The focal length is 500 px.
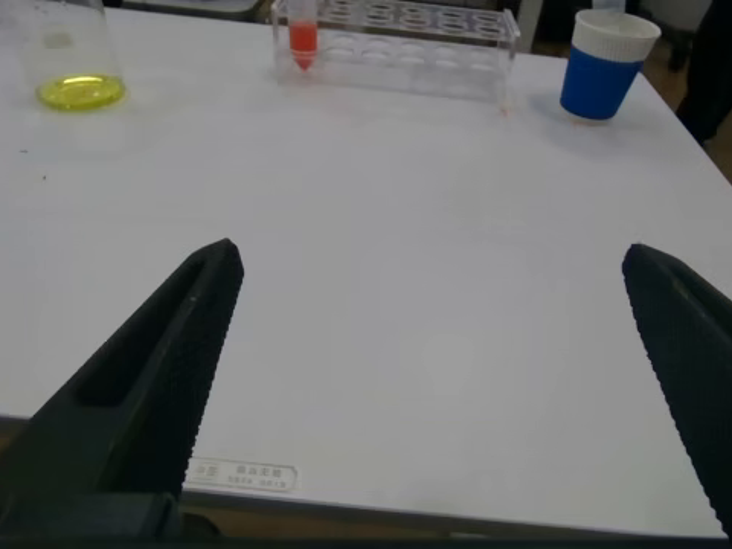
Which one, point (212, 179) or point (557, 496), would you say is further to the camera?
point (212, 179)

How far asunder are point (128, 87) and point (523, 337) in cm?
44.4

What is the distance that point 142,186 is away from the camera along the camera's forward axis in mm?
378

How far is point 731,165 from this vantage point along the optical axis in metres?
1.92

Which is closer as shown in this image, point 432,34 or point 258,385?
point 258,385

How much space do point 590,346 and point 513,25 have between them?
1.195 feet

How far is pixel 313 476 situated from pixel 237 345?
0.09 m

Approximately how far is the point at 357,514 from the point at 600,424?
13.3cm

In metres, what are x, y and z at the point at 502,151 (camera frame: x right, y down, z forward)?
(0.126, -0.113, 0.449)

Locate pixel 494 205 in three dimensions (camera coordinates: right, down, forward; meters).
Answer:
(0.103, -0.055, 0.388)

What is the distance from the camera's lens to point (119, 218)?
0.35 metres

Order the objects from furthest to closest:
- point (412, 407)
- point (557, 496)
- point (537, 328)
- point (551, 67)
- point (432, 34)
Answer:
1. point (551, 67)
2. point (432, 34)
3. point (537, 328)
4. point (412, 407)
5. point (557, 496)

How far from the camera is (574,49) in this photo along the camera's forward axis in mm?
471

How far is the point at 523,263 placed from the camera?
1.112ft

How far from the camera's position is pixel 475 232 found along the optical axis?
1.182 ft

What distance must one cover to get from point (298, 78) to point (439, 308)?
343 millimetres

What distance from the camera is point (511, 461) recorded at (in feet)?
0.77

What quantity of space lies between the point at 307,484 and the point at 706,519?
0.608 ft

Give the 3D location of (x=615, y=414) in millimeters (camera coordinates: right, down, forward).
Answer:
(133, 74, 255)

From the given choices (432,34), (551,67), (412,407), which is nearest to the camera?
(412,407)

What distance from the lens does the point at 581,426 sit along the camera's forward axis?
24.9 centimetres

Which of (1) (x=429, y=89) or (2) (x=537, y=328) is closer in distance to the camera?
(2) (x=537, y=328)

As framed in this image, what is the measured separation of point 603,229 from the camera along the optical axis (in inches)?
14.64
